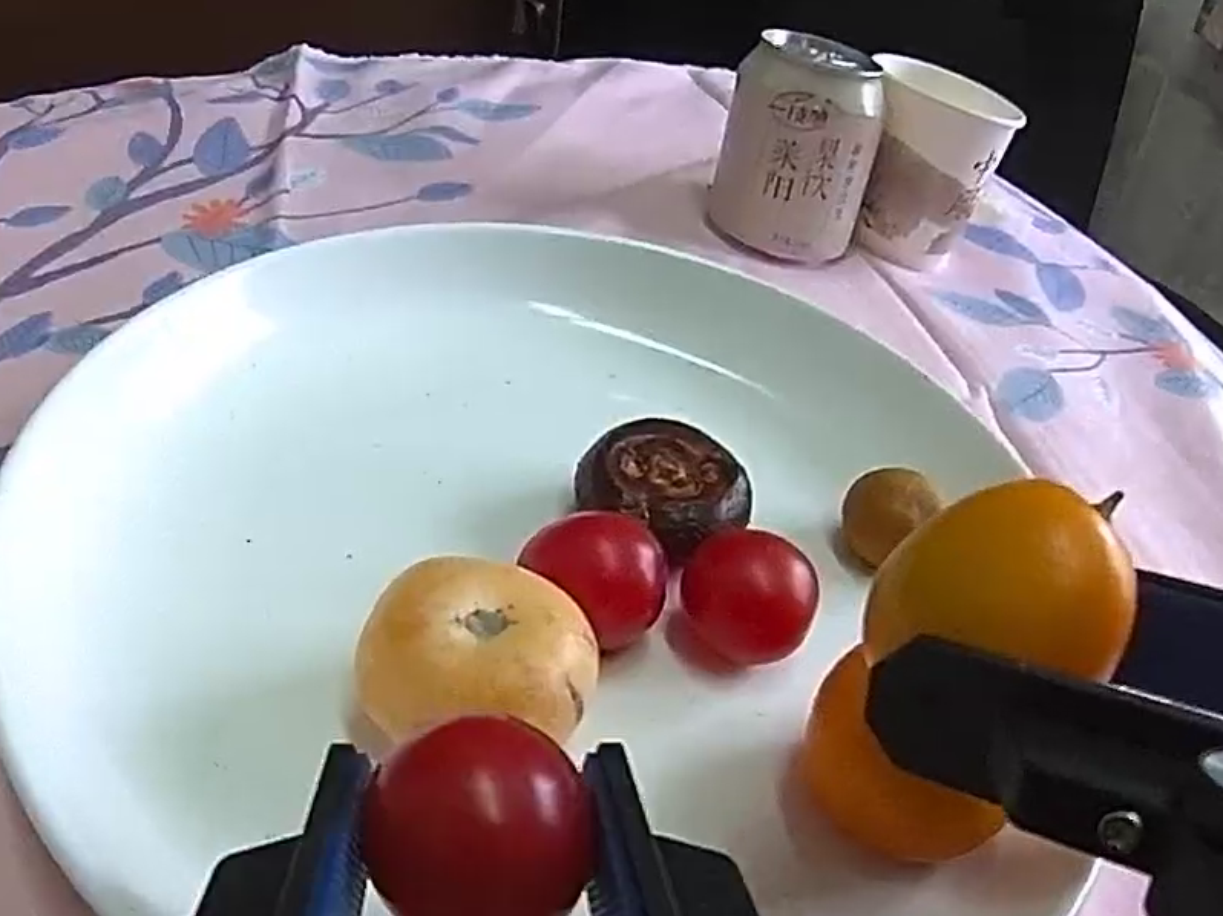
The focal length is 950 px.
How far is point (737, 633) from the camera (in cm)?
19.4
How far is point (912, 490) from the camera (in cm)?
22.0
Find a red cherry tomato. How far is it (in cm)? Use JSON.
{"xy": [480, 835], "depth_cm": 10.3}
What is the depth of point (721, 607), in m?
0.194
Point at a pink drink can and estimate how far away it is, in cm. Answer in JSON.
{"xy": [797, 164], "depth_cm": 34.0}
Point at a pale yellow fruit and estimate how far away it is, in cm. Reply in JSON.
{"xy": [474, 644], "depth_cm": 16.1}
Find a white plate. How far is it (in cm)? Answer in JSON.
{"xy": [256, 454], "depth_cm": 23.4}
